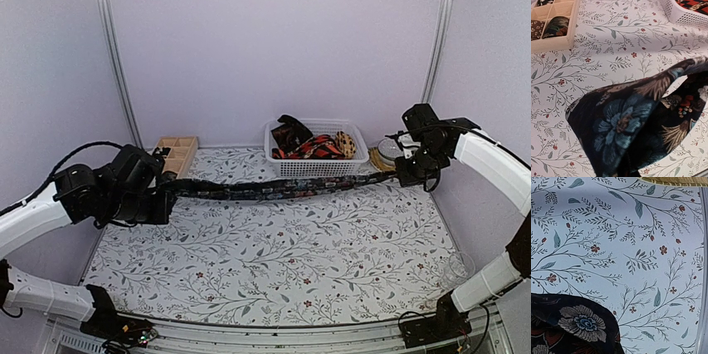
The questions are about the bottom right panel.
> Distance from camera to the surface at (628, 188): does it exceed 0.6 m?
No.
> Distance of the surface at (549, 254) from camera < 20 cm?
No.
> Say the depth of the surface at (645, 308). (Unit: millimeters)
About 291 mm.
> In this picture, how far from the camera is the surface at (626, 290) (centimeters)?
It's 28.6 cm away.
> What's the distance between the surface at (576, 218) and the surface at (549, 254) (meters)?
Somewhere around 0.079 m.
